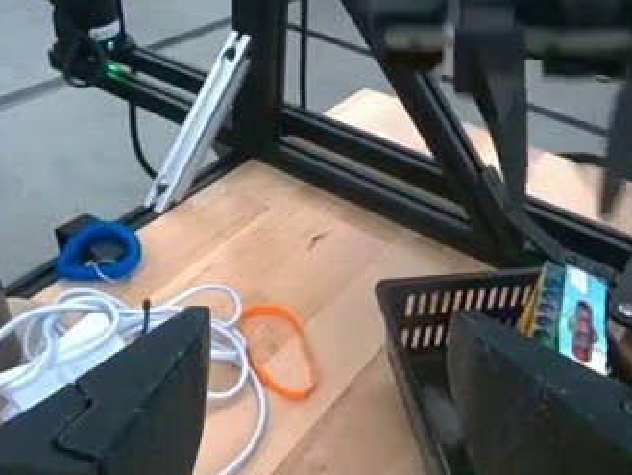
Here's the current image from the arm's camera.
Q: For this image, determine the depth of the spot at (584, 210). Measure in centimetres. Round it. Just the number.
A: 50
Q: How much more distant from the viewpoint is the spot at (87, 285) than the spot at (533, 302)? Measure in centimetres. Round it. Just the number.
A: 12
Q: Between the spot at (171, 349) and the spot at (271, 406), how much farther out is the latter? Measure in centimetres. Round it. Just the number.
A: 26
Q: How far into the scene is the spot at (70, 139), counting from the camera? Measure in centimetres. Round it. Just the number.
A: 210
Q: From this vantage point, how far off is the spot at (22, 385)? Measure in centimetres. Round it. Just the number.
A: 27
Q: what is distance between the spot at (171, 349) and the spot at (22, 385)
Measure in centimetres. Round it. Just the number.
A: 23
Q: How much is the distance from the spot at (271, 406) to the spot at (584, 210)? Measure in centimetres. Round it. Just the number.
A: 31
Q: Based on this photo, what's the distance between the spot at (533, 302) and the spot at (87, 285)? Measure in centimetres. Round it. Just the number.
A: 27
